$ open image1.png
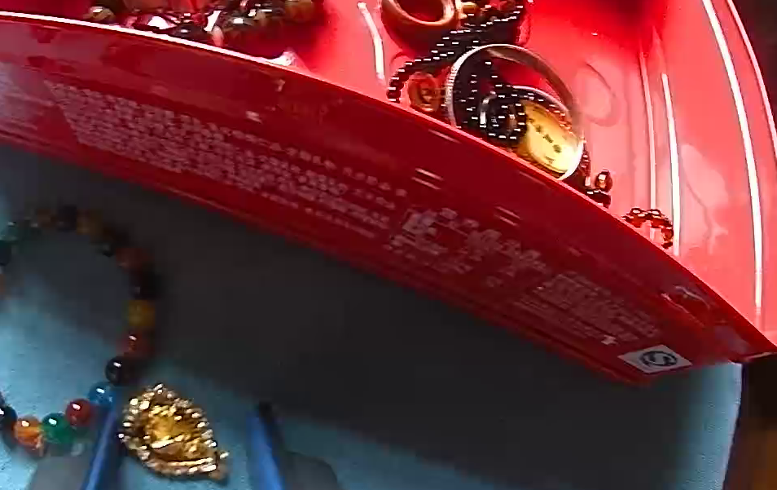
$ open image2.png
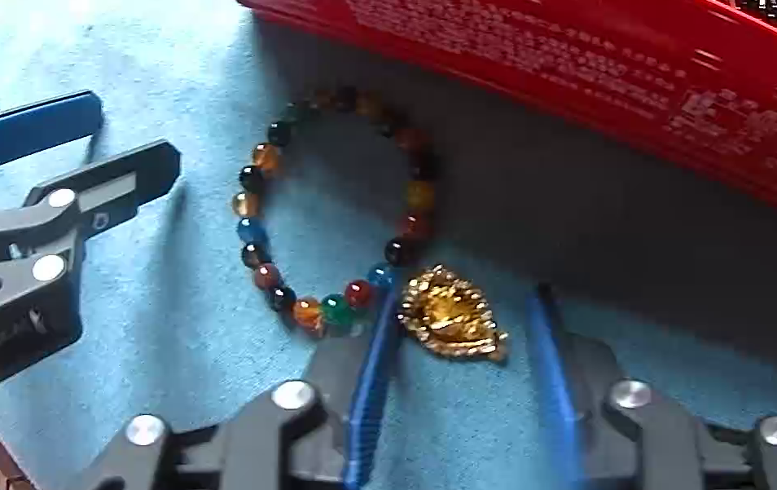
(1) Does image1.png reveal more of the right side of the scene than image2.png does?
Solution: Yes.
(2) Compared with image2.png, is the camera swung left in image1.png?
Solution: No.
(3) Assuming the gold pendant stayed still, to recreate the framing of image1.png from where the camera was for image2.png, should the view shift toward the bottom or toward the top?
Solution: Toward the top.
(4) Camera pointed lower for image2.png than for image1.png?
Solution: Yes.
